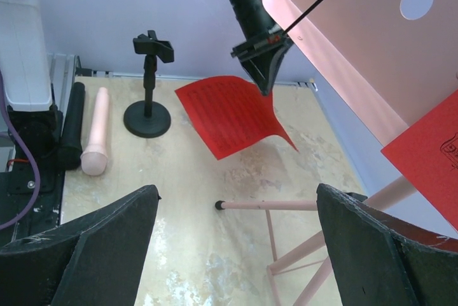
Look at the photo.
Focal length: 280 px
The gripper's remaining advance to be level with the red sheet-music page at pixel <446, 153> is 31mm.
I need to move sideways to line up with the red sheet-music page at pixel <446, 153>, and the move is 127mm right.
